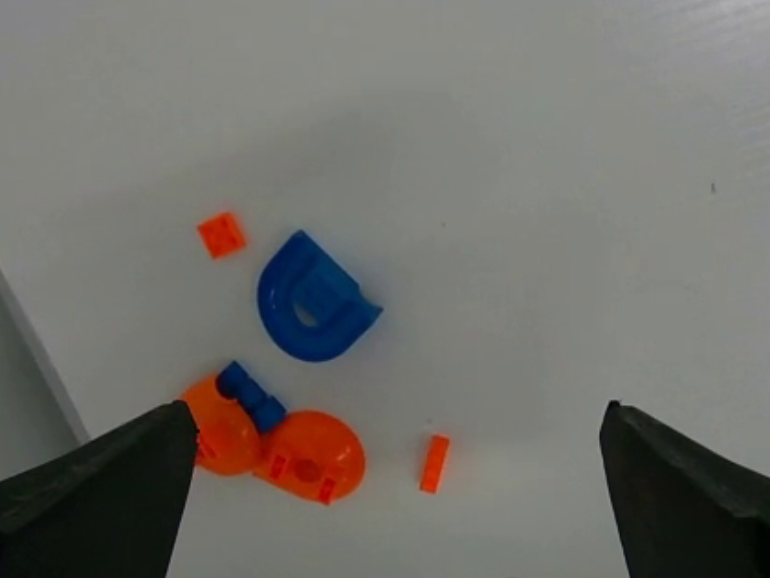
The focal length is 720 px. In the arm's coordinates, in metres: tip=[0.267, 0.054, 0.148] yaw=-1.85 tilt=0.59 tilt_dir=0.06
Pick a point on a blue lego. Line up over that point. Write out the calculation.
Blue lego: pixel (316, 312)
Where the gripper would land: (488, 266)
Gap right in the image ≈ -0.068 m
Gap up in the image ≈ -0.018 m
Image right, in the arm's axes = (cos(yaw), sin(yaw)) = (cos(-1.85), sin(-1.85)) = (-0.276, -0.961)
Image up, in the arm's axes = (-sin(yaw), cos(yaw)) = (0.961, -0.276)
Move = gap right · image right + gap up · image up = -0.068 · (-0.276, -0.961) + (-0.018) · (0.961, -0.276) = (0.001, 0.070) m
Target = tip + move = (0.267, 0.054) + (0.001, 0.070) = (0.268, 0.124) m
Length of the move = √(0.001² + 0.070²) = 0.070 m
Lined up to begin with (within 0.02 m)? 0.070 ≥ 0.02, so no
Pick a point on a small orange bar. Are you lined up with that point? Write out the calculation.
Small orange bar: pixel (439, 450)
Where the gripper would land: (488, 266)
Gap right in the image ≈ -0.020 m
Gap up in the image ≈ -0.083 m
Image right, in the arm's axes = (cos(yaw), sin(yaw)) = (cos(-1.85), sin(-1.85)) = (-0.276, -0.961)
Image up, in the arm's axes = (-sin(yaw), cos(yaw)) = (0.961, -0.276)
Move = gap right · image right + gap up · image up = -0.020 · (-0.276, -0.961) + (-0.083) · (0.961, -0.276) = (-0.074, 0.042) m
Target = tip + move = (0.267, 0.054) + (-0.074, 0.042) = (0.193, 0.096) m
Length of the move = √((-0.074)² + 0.042²) = 0.085 m
Lined up (within 0.02 m)? 0.085 ≥ 0.02, so no
